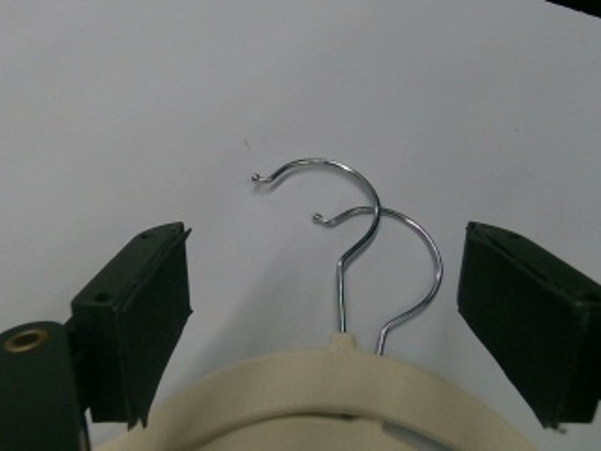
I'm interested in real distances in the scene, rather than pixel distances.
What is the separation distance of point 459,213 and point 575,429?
0.271ft

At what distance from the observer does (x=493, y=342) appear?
0.087 metres

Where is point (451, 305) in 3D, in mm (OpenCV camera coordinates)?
(54, 29, 150)

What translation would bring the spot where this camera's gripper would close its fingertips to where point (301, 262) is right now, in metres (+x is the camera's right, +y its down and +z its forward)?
(-0.004, 0.006, 0.040)

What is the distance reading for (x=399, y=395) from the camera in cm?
12.5

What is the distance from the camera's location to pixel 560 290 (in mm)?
71

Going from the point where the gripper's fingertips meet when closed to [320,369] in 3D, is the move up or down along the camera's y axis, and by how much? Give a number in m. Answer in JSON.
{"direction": "down", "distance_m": 0.038}

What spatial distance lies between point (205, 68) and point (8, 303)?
0.140 m

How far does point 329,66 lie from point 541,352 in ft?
0.589

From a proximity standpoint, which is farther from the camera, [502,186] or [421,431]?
[502,186]

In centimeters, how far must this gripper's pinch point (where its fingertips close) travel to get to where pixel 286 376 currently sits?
4.3

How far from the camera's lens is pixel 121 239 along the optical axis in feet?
0.499

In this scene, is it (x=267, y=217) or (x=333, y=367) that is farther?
(x=267, y=217)

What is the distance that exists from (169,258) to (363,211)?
0.103 metres

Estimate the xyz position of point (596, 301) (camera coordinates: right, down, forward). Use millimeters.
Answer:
(47, 12, 67)

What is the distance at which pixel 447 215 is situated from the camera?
6.73 inches

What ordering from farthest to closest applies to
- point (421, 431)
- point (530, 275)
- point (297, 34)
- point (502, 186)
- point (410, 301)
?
point (297, 34) → point (502, 186) → point (410, 301) → point (421, 431) → point (530, 275)

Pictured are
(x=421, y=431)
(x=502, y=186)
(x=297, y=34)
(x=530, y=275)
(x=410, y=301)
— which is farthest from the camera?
(x=297, y=34)

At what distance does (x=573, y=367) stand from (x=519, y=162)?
14.3 cm

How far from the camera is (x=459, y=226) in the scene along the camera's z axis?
0.168 m

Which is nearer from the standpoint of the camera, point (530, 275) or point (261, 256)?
point (530, 275)

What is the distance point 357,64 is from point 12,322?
19.4cm

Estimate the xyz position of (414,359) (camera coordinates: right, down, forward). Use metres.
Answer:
(0.038, 0.045, 0.138)

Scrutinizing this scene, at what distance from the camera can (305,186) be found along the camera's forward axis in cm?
17.3

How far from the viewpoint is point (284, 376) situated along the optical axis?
0.128 meters

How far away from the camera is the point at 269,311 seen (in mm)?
143

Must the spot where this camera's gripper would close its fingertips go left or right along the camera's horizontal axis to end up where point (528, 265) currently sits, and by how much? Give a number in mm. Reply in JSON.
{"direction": "right", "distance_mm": 39}
